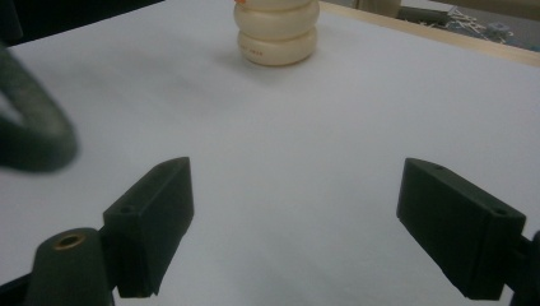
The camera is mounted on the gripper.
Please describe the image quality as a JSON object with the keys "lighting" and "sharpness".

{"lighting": "dim and somewhat uneven", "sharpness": "soft, with some blurred areas"}

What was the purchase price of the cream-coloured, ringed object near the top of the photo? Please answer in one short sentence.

The purchase price of that object cannot be determined from the photo.

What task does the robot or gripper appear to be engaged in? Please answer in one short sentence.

The open gripper appears to be positioned over a white surface, possibly preparing to grasp something, although the exact task is unclear.

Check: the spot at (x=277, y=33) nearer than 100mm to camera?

No

